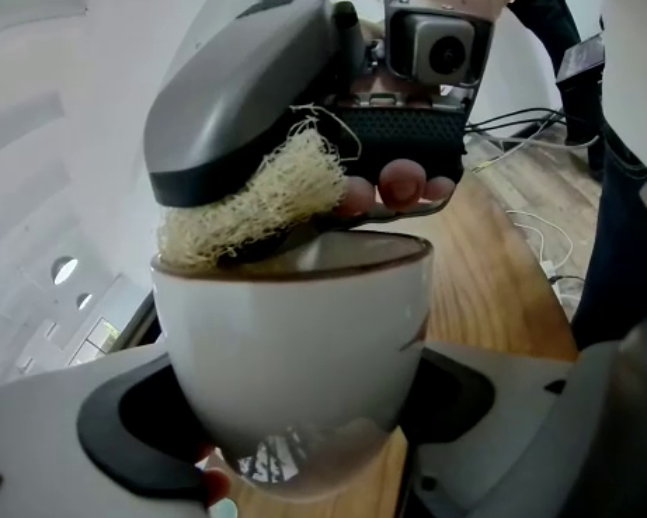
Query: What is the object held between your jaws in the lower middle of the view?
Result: A white cup with a brown rim
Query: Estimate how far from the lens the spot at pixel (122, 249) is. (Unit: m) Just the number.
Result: 3.12
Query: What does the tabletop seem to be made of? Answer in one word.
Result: Wood
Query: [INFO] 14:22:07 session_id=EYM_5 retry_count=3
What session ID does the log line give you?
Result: EYM_5
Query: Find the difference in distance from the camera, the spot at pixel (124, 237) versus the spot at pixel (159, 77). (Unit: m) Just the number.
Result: 1.75
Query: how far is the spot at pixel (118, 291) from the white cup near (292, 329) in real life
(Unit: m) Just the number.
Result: 6.26
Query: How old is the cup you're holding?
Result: I can't tell the cup's age from the photo.
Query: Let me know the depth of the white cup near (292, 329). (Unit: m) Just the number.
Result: 0.05
